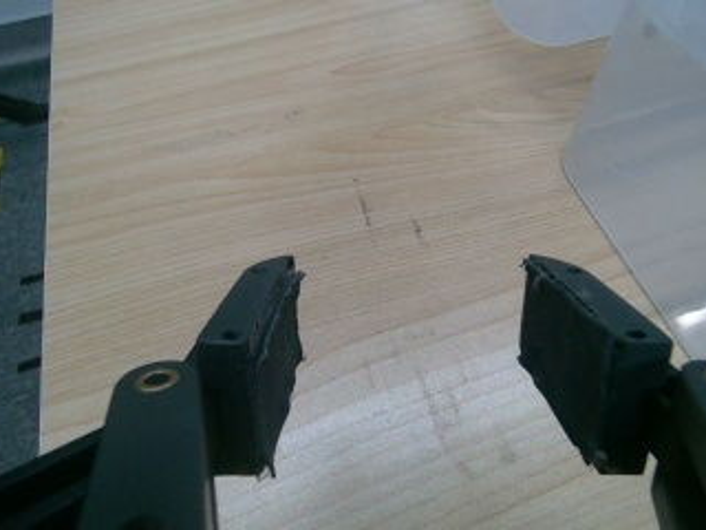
For this image, determine the depth of the box near [691, 210].
(A) 24 centimeters
(B) 34 centimeters
(C) 16 centimeters
(C) 16 centimeters
Check whether the distance from the camera to pixel [387, 440] is below 7 centimeters.
(A) Yes
(B) No
(B) No
Could you estimate how far pixel [587, 297] is from the camera?
(A) 8 centimeters
(B) 5 centimeters
(A) 8 centimeters
What distance separates pixel [327, 345] from the camera?
(A) 53 centimeters
(B) 32 centimeters
(C) 88 centimeters
(D) 20 centimeters
(D) 20 centimeters
